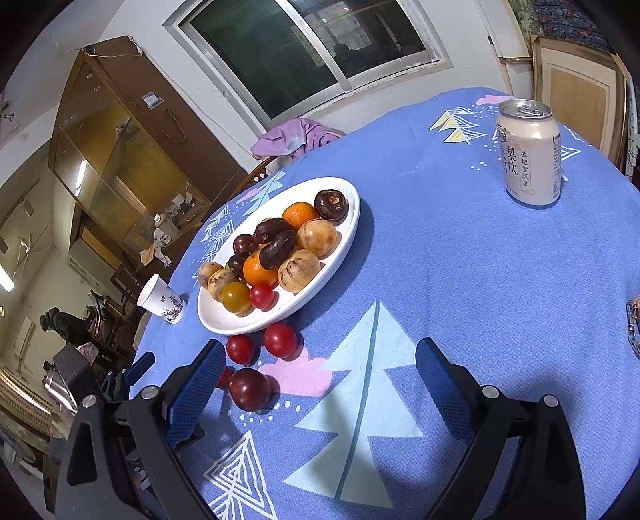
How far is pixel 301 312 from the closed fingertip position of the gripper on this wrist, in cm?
12.0

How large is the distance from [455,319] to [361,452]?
0.378ft

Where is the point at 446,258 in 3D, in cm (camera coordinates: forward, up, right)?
(19.3, 1.2, 10.7)

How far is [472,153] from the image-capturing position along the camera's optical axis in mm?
250

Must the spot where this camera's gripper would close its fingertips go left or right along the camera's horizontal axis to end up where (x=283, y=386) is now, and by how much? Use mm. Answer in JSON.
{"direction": "left", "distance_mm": 36}

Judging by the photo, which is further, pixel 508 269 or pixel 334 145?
pixel 334 145

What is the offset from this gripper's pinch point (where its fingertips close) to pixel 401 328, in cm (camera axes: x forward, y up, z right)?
(4.9, -0.6, 6.0)

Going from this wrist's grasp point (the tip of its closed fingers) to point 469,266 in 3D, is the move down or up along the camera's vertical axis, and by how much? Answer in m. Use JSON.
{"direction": "up", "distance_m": 0.042}

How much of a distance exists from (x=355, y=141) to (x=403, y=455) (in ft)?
1.653

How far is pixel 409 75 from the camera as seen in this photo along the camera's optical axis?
2.954 ft

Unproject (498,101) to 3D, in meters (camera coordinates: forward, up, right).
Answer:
(0.275, 0.312, 0.320)

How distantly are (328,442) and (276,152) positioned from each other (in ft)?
3.855

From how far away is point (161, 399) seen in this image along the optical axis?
6.5 cm

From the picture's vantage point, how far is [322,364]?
0.646 feet

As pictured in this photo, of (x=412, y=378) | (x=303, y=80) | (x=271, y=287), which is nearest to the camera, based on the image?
(x=412, y=378)

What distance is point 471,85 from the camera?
0.807 meters

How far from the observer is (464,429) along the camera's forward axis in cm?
6.1

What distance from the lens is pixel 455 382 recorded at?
75mm

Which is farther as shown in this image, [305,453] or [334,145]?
[334,145]

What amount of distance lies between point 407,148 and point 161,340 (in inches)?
21.88

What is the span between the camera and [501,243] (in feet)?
0.550

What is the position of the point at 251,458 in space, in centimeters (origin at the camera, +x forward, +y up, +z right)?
(16.7, -16.5, -6.3)

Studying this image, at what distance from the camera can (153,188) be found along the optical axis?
130.3cm

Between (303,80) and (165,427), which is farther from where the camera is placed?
(303,80)

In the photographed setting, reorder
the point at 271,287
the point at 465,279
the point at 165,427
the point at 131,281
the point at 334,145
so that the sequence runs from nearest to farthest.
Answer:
the point at 165,427
the point at 465,279
the point at 271,287
the point at 334,145
the point at 131,281

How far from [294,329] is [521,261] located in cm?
21.5

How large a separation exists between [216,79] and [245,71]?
0.186 metres
